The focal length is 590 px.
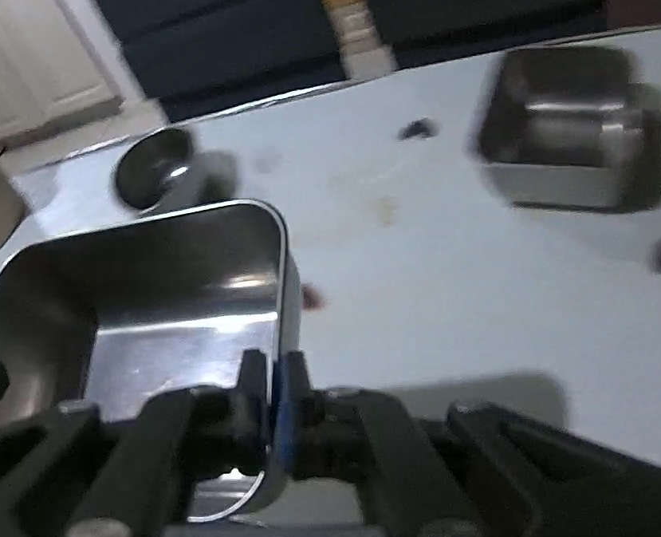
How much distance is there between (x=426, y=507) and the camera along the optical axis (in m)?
0.063

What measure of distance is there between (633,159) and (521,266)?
11.9 cm

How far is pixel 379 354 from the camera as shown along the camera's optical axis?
34.0 cm

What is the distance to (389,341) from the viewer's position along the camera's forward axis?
13.51 inches

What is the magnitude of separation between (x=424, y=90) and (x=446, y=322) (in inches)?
9.51

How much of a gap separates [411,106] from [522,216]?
0.540ft

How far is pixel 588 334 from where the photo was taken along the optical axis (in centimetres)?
30.0

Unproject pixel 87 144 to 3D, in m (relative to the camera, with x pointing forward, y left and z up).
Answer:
(2.324, 1.028, 0.524)

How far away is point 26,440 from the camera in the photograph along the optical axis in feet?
0.258

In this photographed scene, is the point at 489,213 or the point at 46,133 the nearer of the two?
the point at 489,213

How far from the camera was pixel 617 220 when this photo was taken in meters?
0.339

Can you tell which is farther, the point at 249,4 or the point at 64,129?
the point at 64,129

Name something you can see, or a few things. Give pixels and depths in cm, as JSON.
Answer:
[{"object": "white table", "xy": [435, 294], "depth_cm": 35.4}]

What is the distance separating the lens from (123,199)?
1.610ft

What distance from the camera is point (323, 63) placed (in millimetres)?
942

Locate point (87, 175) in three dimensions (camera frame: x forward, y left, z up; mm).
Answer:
(606, 266, 101)

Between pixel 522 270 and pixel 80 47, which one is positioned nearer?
pixel 522 270

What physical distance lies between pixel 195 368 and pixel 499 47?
0.839 metres
